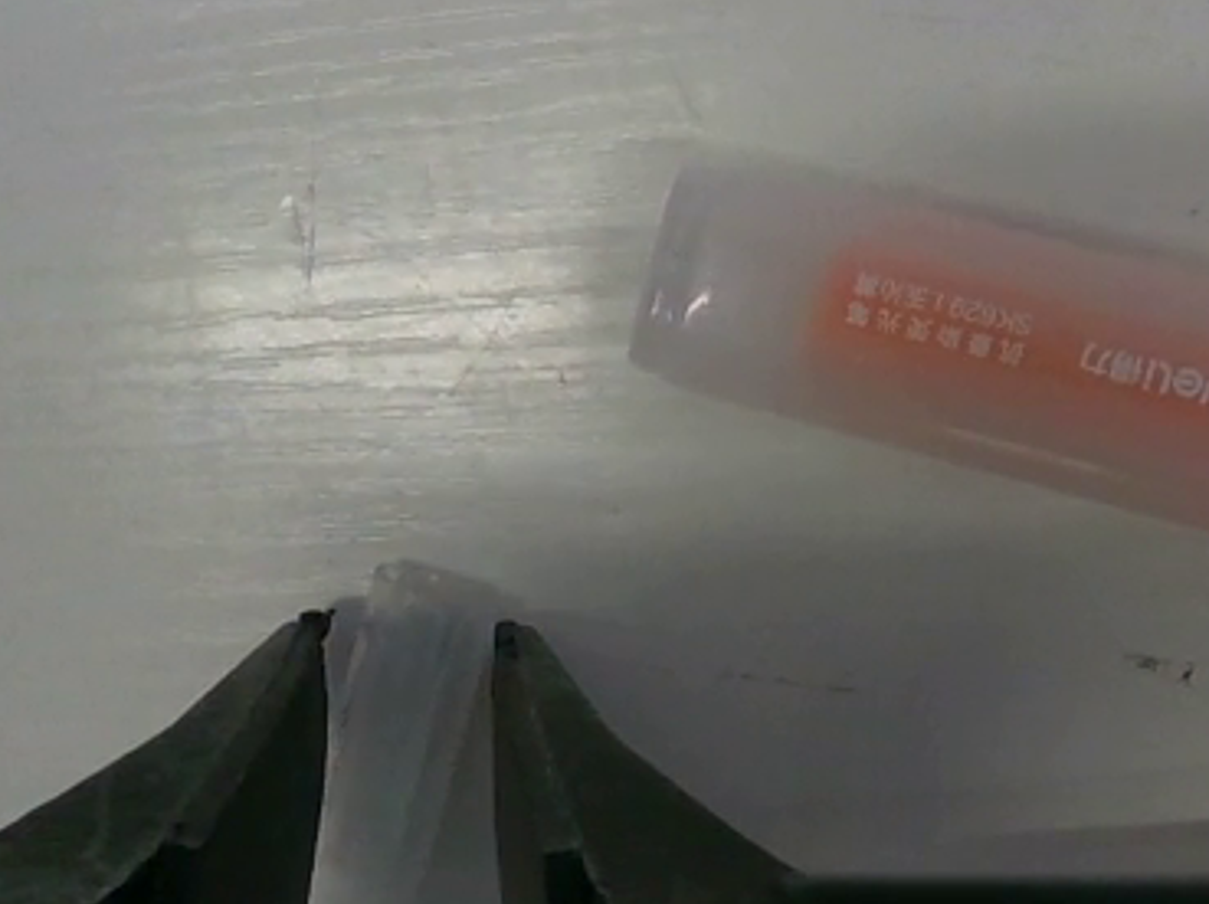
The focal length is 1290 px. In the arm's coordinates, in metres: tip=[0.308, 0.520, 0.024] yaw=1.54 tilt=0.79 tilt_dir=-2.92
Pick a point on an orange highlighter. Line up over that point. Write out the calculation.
Orange highlighter: pixel (1050, 365)
Spot straight below the gripper: (407, 657)
Error right in the picture ~ 0.066 m
Error up in the picture ~ 0.034 m
Picture right, in the arm's axes = (cos(yaw), sin(yaw)) = (cos(1.54), sin(1.54)) = (0.031, 1.000)
Picture up, in the arm's axes = (-sin(yaw), cos(yaw)) = (-1.000, 0.031)
Move = error right * picture right + error up * picture up = 0.066 * (0.031, 1.000) + 0.034 * (-1.000, 0.031) = (-0.032, 0.067) m
Goal = tip + move = (0.308, 0.520) + (-0.032, 0.067) = (0.276, 0.587) m
Length of the move = sqrt((-0.032)**2 + 0.067**2) = 0.074 m
Lined up already (within 0.02 m)? 0.074 >= 0.02, so no
